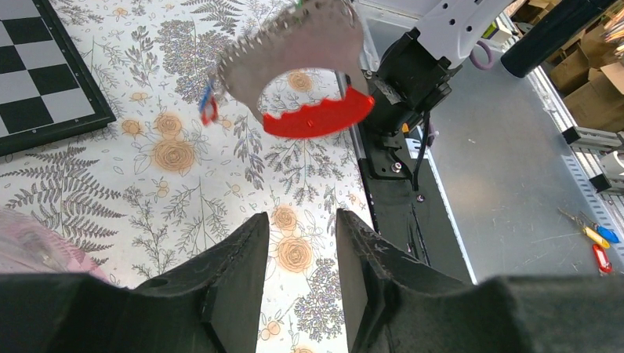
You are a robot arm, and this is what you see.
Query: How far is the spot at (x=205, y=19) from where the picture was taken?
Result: 49.2 cm
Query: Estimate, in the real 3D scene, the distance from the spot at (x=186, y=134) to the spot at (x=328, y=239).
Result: 20.4 cm
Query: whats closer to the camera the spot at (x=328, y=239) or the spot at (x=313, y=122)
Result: the spot at (x=313, y=122)
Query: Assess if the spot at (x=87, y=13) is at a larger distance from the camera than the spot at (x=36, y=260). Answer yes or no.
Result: yes
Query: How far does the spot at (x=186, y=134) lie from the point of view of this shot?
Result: 38.8 cm
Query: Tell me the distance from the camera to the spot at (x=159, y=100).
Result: 39.7 cm
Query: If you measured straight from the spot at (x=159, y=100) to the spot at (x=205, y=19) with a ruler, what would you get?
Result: 17.1 cm
